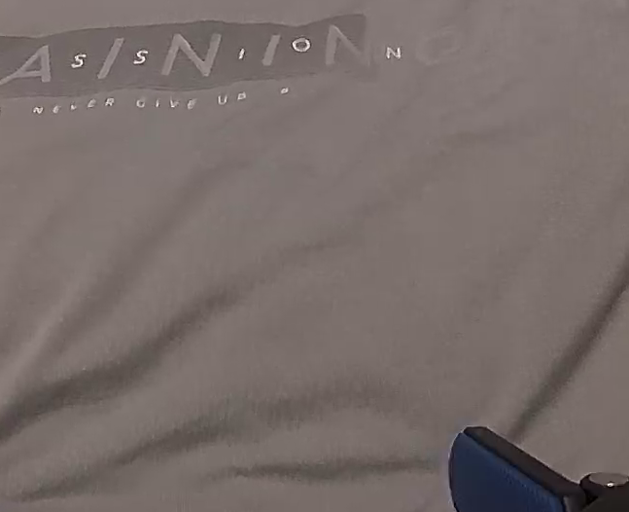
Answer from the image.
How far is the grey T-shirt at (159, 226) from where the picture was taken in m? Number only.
0.167

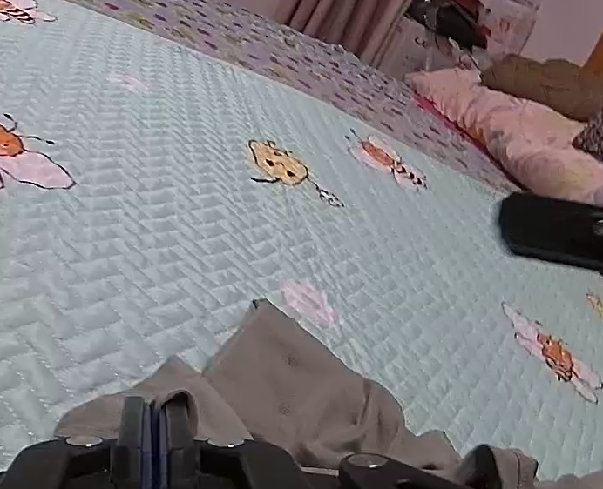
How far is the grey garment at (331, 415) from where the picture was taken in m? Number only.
0.315

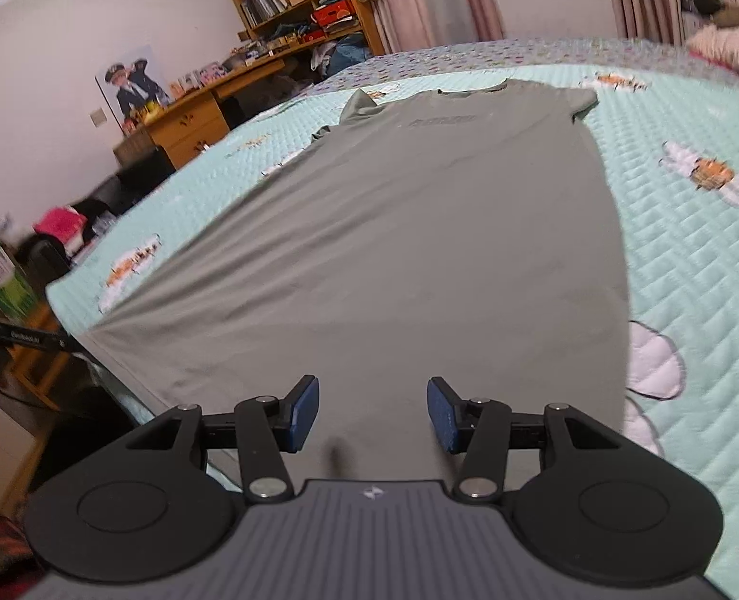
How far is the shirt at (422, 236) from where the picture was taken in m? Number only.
0.279

